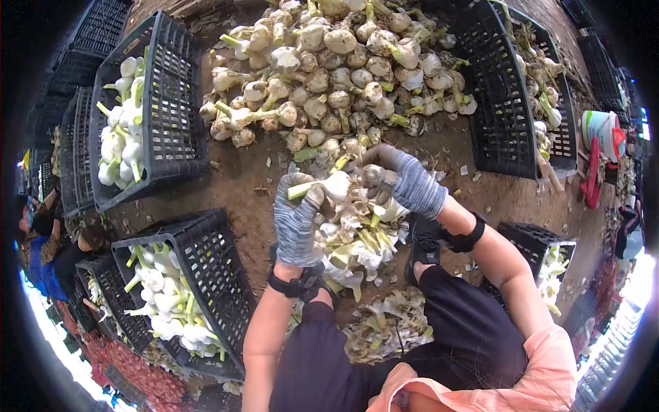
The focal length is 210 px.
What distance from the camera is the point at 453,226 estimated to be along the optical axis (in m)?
0.266

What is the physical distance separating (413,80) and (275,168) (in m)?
0.371

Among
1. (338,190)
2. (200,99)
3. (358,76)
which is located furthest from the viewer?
(200,99)

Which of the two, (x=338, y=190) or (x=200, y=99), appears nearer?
(x=338, y=190)

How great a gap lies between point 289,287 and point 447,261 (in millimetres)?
492

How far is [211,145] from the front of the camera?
46.7 centimetres

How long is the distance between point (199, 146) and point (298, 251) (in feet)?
1.329

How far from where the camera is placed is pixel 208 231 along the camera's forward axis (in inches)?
16.72

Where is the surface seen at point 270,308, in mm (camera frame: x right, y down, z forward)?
(-103, 154, 291)

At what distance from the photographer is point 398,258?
56.5 centimetres

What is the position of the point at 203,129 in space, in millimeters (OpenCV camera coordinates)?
(-349, -209, 442)

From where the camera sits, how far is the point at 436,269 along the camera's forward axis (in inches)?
16.16

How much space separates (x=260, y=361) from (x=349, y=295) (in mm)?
361

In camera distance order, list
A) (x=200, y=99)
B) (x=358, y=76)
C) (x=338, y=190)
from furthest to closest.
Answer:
(x=200, y=99), (x=358, y=76), (x=338, y=190)

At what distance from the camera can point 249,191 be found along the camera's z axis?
19.69 inches

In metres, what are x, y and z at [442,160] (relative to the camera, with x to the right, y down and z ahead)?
(0.276, -0.129, 0.493)

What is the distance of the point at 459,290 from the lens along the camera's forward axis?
0.306 metres

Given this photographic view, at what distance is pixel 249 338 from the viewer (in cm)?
28.6

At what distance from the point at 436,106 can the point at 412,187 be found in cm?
31.3

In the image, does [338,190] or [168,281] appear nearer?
[338,190]

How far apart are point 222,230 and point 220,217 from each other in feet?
0.111

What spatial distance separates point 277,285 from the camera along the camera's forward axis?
30.0cm
